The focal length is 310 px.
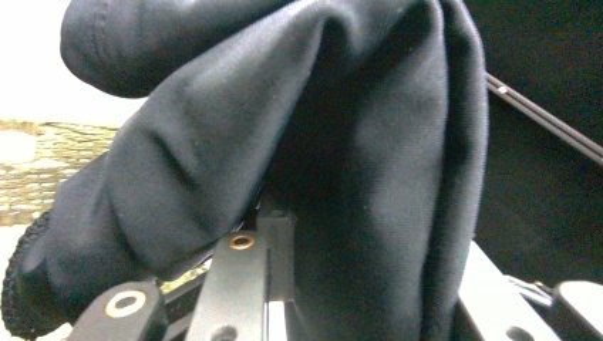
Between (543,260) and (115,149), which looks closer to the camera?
(115,149)

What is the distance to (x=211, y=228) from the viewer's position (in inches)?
3.09

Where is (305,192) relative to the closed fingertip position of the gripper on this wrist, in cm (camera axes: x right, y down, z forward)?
(-0.9, -0.2, -3.3)

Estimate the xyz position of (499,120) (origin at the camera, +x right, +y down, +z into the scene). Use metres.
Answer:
(0.703, -0.180, 1.088)

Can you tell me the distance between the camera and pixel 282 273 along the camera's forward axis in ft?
0.282

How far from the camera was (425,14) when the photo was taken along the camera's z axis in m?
0.055

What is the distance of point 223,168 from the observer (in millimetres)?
72

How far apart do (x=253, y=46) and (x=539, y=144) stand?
1297 mm

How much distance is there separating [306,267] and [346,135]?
3.9 cm

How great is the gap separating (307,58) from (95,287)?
0.085 metres

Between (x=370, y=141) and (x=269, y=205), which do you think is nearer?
(x=370, y=141)

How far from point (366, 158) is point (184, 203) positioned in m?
0.046

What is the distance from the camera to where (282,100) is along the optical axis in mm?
65

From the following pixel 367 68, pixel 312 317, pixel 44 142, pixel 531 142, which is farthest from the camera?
pixel 531 142

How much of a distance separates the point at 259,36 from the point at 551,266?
1.437m

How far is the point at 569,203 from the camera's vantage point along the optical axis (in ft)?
3.453

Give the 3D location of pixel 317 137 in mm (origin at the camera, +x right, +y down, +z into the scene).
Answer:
(4, -8, 74)

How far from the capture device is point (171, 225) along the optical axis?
77mm

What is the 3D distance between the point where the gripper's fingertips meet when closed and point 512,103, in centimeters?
120.4

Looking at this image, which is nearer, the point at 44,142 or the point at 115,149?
the point at 115,149

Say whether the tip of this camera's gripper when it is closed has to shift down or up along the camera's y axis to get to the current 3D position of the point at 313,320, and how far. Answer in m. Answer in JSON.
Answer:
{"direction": "down", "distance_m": 0.033}

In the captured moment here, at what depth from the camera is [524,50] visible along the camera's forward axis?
39.62 inches

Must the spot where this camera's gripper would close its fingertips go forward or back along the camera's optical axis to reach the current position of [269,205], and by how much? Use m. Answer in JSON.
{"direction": "back", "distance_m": 0.025}

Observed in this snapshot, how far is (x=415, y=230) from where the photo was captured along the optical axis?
6.1 centimetres

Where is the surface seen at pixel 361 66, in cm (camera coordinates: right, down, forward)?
(1.2, -2.1, 6.3)

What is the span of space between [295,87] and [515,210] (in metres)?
1.323

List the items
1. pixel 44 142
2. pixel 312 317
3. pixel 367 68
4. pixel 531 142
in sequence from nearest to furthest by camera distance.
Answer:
1. pixel 367 68
2. pixel 312 317
3. pixel 44 142
4. pixel 531 142
